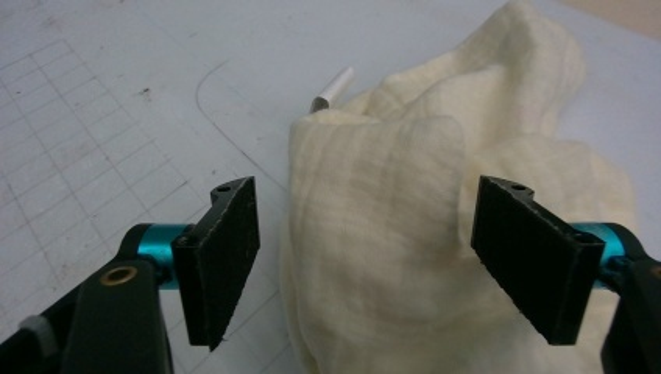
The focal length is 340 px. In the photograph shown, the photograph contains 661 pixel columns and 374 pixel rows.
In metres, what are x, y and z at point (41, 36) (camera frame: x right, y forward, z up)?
(-0.215, 0.250, 0.112)

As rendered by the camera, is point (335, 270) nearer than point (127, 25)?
Yes

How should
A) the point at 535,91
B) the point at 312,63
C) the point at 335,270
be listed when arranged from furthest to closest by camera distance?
the point at 312,63
the point at 535,91
the point at 335,270

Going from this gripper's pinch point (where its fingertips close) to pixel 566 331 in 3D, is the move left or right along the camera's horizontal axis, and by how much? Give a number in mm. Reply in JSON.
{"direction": "right", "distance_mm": 41}

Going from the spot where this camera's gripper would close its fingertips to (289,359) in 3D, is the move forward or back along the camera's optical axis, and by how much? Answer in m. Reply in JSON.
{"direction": "forward", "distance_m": 0.018}

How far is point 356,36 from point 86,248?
0.645 feet

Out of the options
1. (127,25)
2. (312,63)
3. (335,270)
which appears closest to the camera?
(335,270)

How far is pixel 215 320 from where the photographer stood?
2.70 inches

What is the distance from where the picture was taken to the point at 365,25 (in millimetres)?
230

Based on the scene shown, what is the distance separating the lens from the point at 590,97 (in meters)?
0.19

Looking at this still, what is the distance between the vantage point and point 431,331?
99 millimetres

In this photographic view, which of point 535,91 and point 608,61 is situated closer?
point 535,91

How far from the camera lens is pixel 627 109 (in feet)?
0.59

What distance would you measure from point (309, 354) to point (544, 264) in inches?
3.47

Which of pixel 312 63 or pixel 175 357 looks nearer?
pixel 175 357

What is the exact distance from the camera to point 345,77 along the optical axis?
0.654 feet

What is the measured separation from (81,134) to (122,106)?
1.09 inches

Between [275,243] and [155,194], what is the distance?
71 millimetres

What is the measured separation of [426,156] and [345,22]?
0.17 metres

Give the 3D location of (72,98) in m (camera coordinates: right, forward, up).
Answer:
(-0.164, 0.214, 0.056)

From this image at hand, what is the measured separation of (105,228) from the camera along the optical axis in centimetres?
16.5

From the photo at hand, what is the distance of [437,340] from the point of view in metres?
0.10

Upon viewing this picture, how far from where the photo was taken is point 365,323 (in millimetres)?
94

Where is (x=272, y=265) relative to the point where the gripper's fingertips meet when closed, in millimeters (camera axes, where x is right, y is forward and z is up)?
(-35, 38, -29)

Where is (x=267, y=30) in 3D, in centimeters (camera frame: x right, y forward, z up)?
(-4.4, 23.5, 10.9)

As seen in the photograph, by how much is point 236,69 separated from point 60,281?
148 millimetres

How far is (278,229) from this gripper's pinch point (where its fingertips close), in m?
0.06
